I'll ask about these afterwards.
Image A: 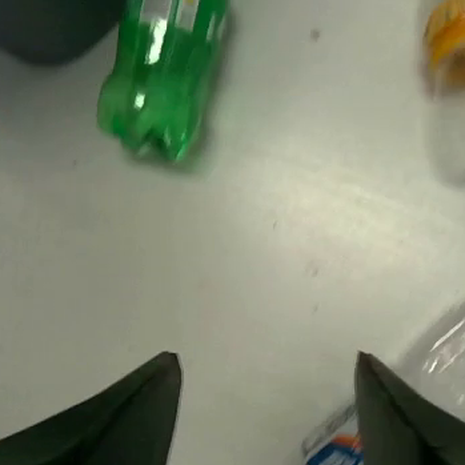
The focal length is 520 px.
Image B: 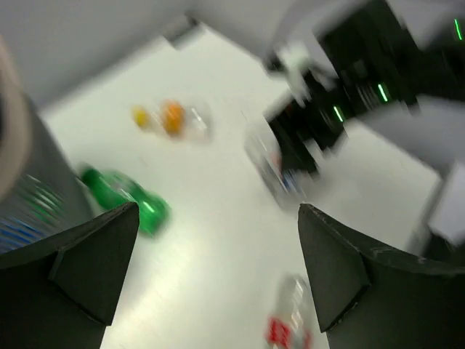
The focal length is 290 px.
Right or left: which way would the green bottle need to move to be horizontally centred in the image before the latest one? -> Right.
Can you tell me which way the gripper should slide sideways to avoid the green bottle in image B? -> Right.
